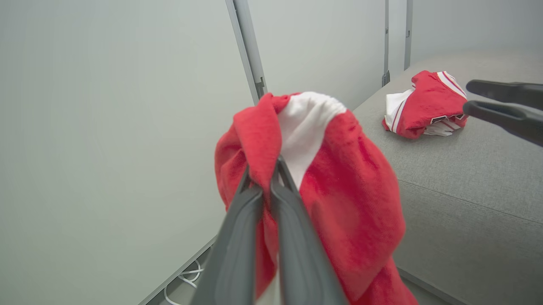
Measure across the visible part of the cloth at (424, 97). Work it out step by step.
Physical size ≈ 14.2 cm
Opposite edges: (424, 70), (424, 134)
Apparent size = 134 - 70 = 64 px
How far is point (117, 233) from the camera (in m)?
0.50
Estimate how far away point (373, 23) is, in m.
1.17
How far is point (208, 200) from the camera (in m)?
0.66
